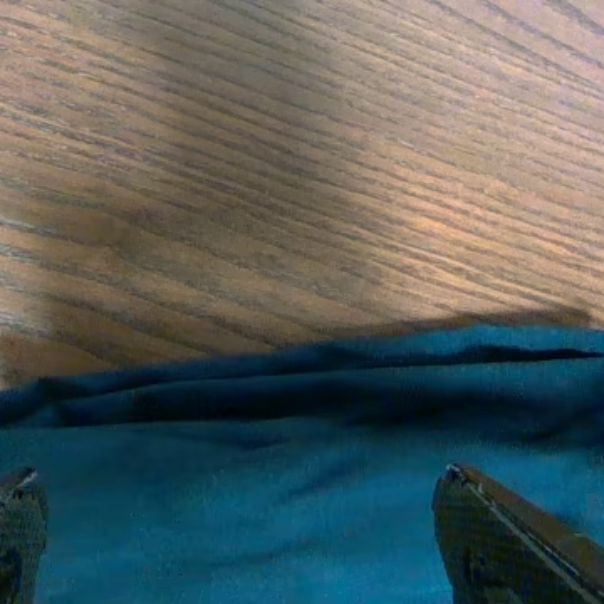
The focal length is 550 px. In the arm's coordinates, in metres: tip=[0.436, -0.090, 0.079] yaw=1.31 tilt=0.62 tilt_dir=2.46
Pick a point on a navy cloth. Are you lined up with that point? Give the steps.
Navy cloth: at (240, 468)
Where the gripper would land if lowered vertically: (165, 433)
Error right in the picture ≈ 0.025 m
Error up in the picture ≈ -0.012 m
Picture right, in the arm's axes = (cos(yaw), sin(yaw)) = (cos(1.31), sin(1.31)) = (0.258, 0.966)
Picture up, in the arm's axes = (-sin(yaw), cos(yaw)) = (-0.966, 0.258)
Move = error right × picture right + error up × picture up = 0.025 × (0.258, 0.966) + (-0.012) × (-0.966, 0.258) = (0.018, 0.021) m
Target = tip + move = (0.436, -0.090) + (0.018, 0.021) = (0.454, -0.069) m
Length of the move = √(0.018² + 0.021²) = 0.028 m
Lined up (within 0.02 m)? 0.028 ≥ 0.02, so no
